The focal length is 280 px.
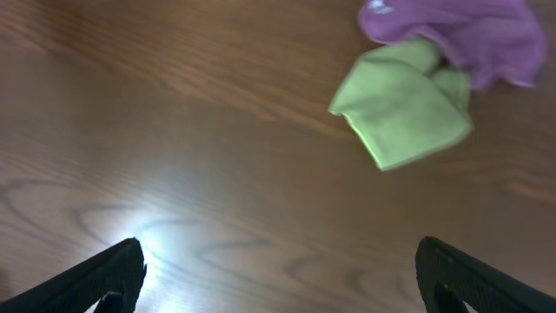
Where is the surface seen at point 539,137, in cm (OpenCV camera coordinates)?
(43.6, -2.9, 46.1)

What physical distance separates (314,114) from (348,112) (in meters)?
0.057

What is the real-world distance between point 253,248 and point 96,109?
0.317m

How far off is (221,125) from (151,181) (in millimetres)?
134

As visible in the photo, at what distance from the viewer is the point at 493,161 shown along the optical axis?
45.4 centimetres

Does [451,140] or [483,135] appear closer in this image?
[451,140]

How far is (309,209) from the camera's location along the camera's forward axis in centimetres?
43.4

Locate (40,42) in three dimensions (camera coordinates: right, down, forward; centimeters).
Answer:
(-35.7, -17.2, 42.4)

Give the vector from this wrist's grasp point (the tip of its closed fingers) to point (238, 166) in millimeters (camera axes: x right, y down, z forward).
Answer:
(-56, -18, 337)

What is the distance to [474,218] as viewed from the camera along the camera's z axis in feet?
1.470

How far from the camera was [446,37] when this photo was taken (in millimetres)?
405

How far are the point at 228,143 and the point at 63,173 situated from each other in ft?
0.820

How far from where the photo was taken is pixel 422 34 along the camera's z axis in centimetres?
41.3

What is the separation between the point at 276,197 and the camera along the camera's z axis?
43.3cm

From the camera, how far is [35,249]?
0.411 m

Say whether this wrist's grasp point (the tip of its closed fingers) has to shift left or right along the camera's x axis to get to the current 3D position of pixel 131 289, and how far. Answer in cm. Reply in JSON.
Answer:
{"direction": "left", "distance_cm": 4.5}

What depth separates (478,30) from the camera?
406 millimetres

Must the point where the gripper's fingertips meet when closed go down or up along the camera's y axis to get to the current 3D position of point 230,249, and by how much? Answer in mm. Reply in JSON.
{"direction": "down", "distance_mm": 107}

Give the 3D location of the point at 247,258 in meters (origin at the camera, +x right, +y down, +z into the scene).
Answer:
(-0.043, 0.156, 0.426)

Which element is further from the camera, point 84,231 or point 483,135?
point 483,135

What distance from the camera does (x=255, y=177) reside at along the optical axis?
1.418 ft

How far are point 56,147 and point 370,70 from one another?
483mm

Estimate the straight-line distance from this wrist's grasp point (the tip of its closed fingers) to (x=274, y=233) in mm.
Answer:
346

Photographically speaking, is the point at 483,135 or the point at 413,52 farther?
the point at 483,135

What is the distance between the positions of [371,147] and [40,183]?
49.2cm
